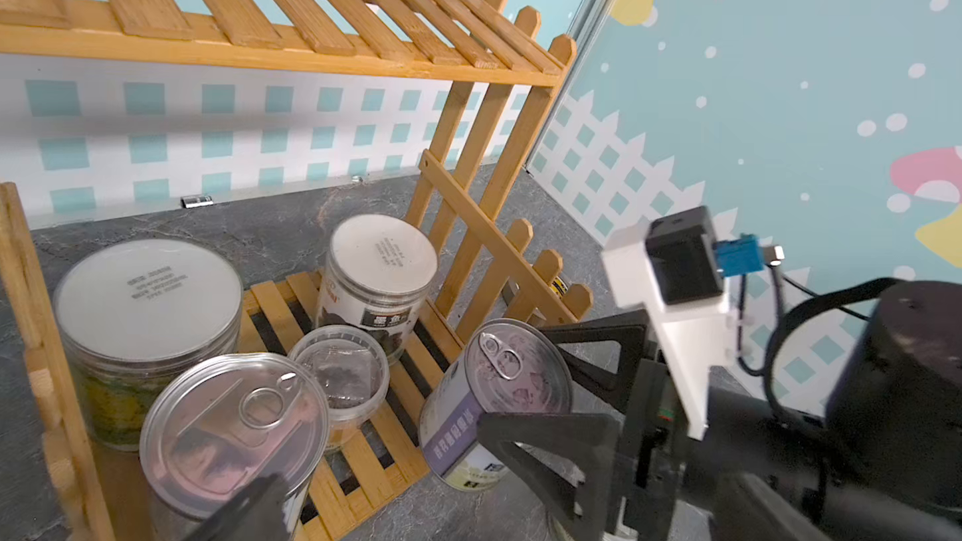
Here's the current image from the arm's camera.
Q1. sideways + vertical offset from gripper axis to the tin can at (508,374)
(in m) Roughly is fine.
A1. Right: 0.01 metres, down: 0.10 metres.

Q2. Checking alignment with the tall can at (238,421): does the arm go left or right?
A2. Left.

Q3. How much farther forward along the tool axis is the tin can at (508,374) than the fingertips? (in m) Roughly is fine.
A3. 0.15 metres.

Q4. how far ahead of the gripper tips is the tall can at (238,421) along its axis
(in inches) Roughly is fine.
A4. 3 inches.

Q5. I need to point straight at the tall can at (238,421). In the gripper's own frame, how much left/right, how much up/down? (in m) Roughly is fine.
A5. Left: 0.12 metres, down: 0.07 metres.

